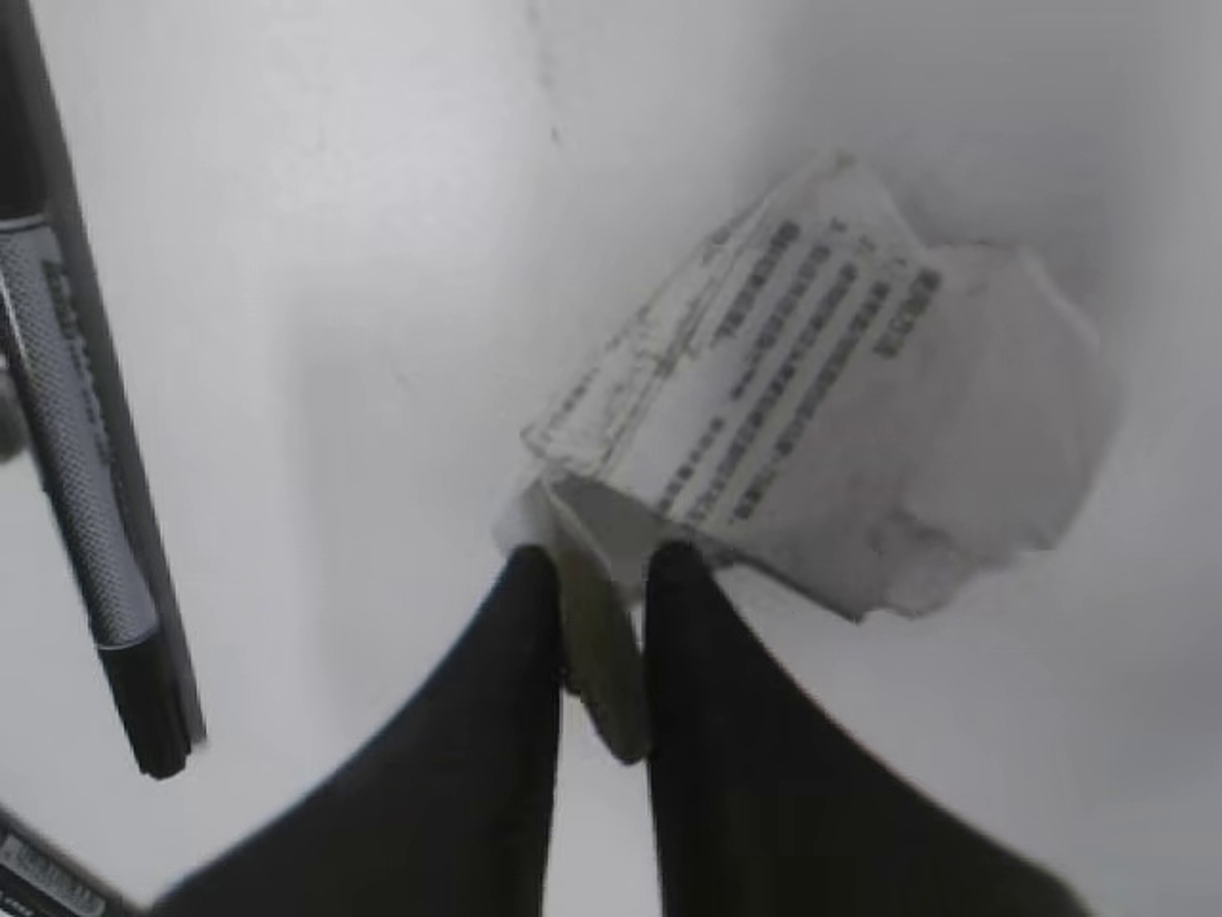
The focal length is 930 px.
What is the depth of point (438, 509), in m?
0.138
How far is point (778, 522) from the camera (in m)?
0.112
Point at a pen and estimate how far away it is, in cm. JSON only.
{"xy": [84, 419], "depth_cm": 12.6}
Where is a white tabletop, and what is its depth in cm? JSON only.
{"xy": [325, 230], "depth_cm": 12.0}
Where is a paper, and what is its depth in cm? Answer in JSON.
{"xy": [823, 411], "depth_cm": 10.9}
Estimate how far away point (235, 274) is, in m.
0.123
